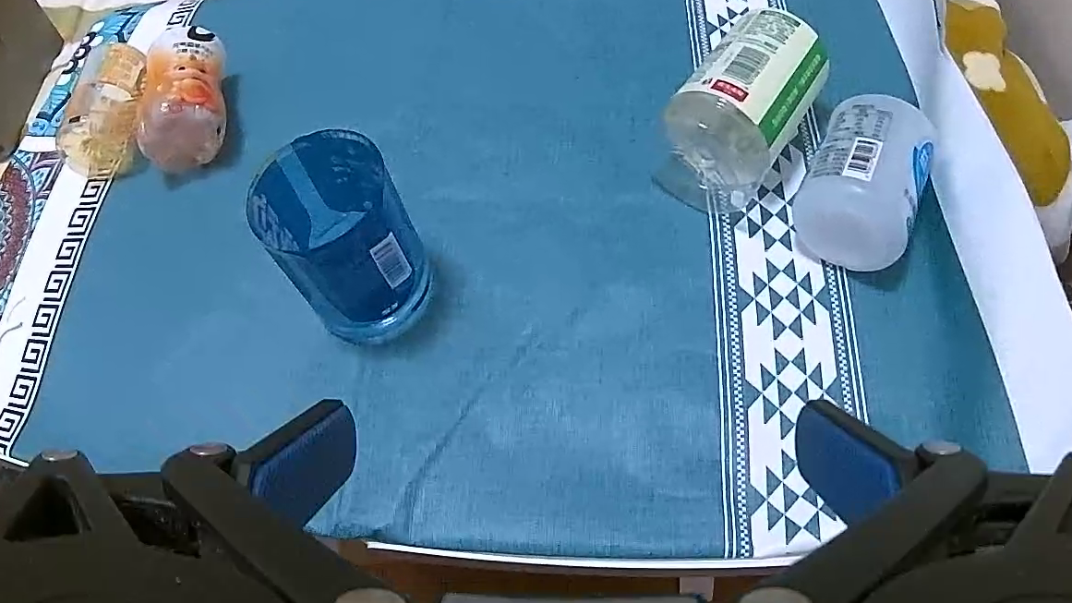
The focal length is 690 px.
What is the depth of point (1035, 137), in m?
0.53
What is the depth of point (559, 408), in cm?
30.7
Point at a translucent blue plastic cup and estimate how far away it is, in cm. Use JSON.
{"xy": [326, 211], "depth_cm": 31.2}
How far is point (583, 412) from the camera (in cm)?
30.6
